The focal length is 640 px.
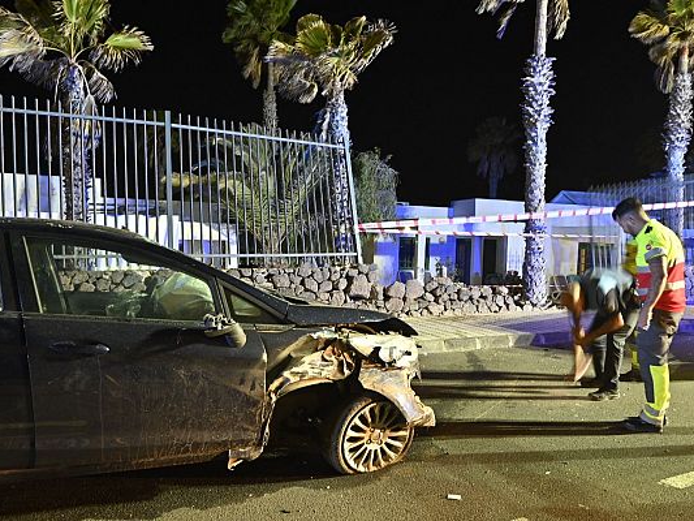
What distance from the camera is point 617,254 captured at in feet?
42.7

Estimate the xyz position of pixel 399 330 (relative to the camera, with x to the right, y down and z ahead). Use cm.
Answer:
(36, 48, 439)

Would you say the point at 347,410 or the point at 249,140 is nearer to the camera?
the point at 347,410

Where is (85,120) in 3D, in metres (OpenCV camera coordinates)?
(-3.51, -1.88, 8.77)

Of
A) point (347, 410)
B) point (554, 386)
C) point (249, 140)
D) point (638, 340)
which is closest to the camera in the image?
point (347, 410)

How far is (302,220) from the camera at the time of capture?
33.1 feet

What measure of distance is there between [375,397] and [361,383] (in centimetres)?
16

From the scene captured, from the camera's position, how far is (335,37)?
12.9 metres

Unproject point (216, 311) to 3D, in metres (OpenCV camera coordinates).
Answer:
(-0.75, 0.30, 3.73)

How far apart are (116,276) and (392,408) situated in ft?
13.1

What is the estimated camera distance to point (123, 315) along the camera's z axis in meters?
3.74

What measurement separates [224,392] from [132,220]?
8.06 metres

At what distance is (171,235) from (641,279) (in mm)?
6060

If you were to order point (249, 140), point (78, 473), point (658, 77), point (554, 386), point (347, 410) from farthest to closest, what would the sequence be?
point (658, 77) > point (249, 140) > point (554, 386) > point (347, 410) > point (78, 473)

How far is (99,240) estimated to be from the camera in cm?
361

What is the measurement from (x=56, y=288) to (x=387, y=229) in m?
7.61

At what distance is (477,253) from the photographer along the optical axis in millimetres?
27751

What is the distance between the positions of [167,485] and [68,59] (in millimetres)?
8783

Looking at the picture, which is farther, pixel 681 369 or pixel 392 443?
pixel 681 369

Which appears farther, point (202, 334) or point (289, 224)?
point (289, 224)

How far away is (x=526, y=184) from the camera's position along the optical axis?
1224 centimetres

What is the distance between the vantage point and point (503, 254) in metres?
27.1

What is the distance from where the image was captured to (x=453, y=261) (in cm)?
2750
